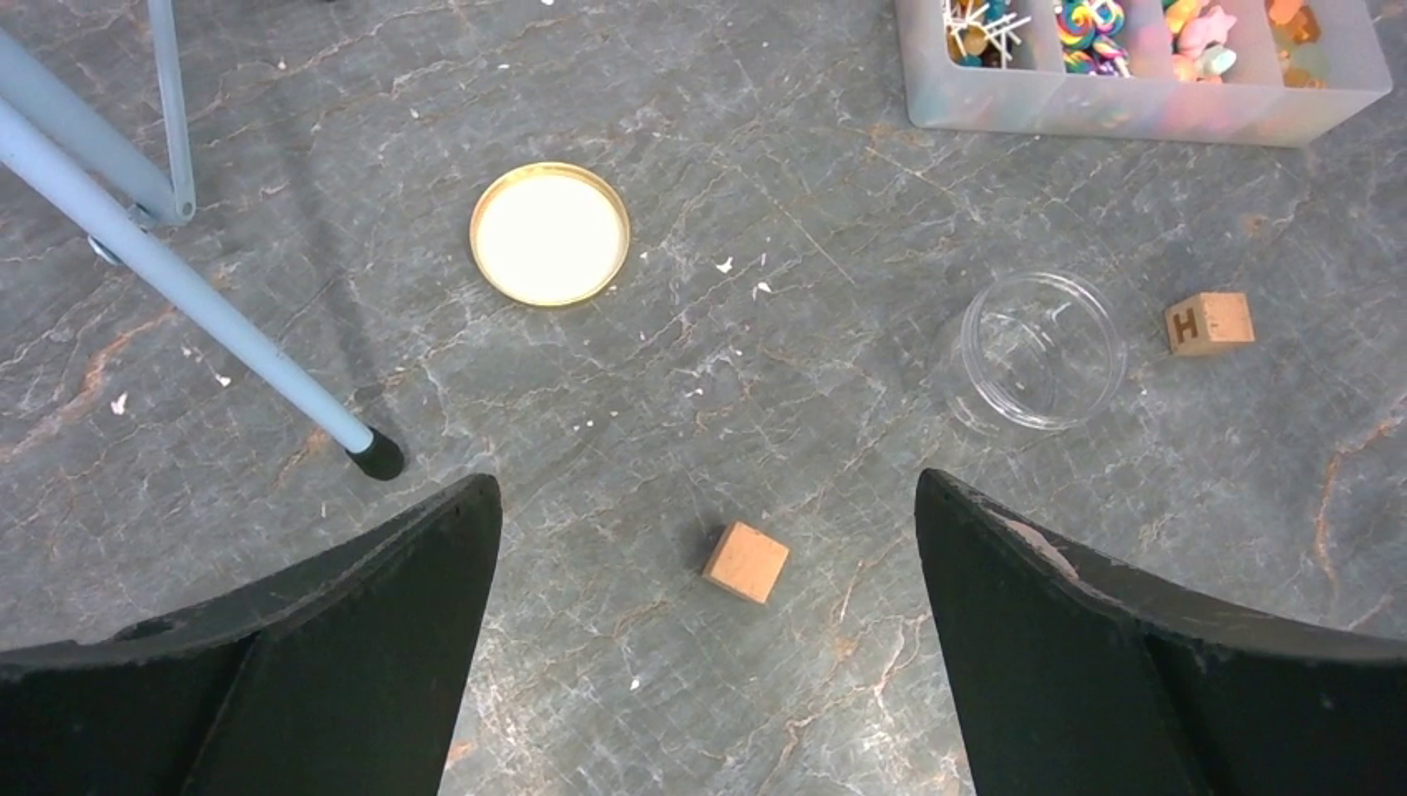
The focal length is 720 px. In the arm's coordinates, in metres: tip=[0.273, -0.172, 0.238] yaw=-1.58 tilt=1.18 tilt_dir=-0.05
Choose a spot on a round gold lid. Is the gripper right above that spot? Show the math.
Round gold lid: pixel (550, 223)
Going straight down, the gripper lands at: (660, 564)
Offset right in the picture ≈ -0.066 m
Offset up in the picture ≈ 0.184 m
Picture right, in the arm's axes = (cos(yaw), sin(yaw)) = (cos(-1.58), sin(-1.58)) = (-0.009, -1.000)
Picture up, in the arm's axes = (-sin(yaw), cos(yaw)) = (1.000, -0.009)
Move = offset right * picture right + offset up * picture up = -0.066 * (-0.009, -1.000) + 0.184 * (1.000, -0.009) = (0.185, 0.064) m
Target = tip + move = (0.273, -0.172) + (0.185, 0.064) = (0.458, -0.108) m
Length of the move = sqrt(0.185^2 + 0.064^2) = 0.196 m
Lined up (within 0.02 m)? 0.196 >= 0.02, so no
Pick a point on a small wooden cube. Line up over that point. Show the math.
Small wooden cube: pixel (749, 556)
Going straight down, the gripper lands at: (660, 564)
Offset right in the picture ≈ 0.041 m
Offset up in the picture ≈ 0.002 m
Picture right, in the arm's axes = (cos(yaw), sin(yaw)) = (cos(-1.58), sin(-1.58)) = (-0.009, -1.000)
Picture up, in the arm's axes = (-sin(yaw), cos(yaw)) = (1.000, -0.009)
Move = offset right * picture right + offset up * picture up = 0.041 * (-0.009, -1.000) + 0.002 * (1.000, -0.009) = (0.002, -0.041) m
Target = tip + move = (0.273, -0.172) + (0.002, -0.041) = (0.275, -0.213) m
Length of the move = sqrt(0.002^2 + (-0.041)^2) = 0.041 m
Lined up before the move (within 0.02 m)? 0.041 >= 0.02, so no
